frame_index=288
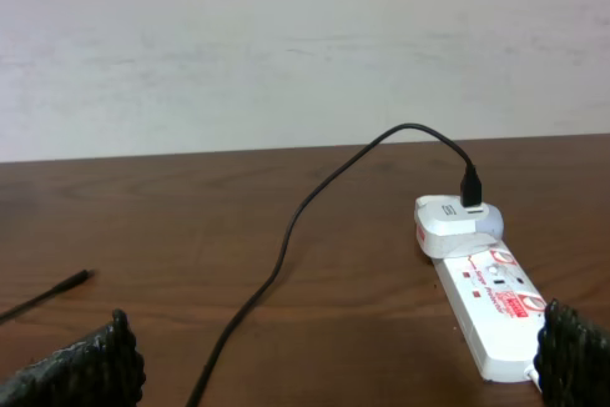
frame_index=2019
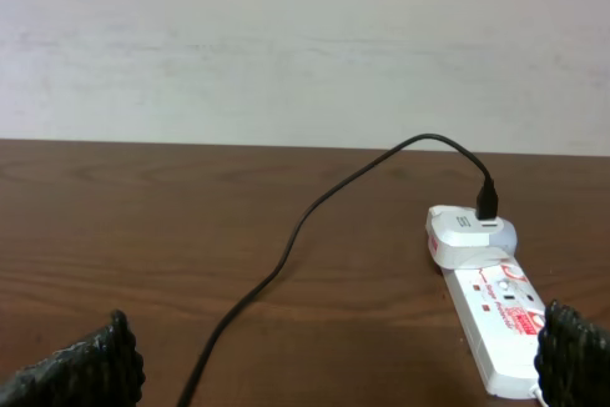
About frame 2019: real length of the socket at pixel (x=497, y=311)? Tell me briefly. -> The maximum extent of the socket at pixel (x=497, y=311) is roughly 16.0 centimeters.
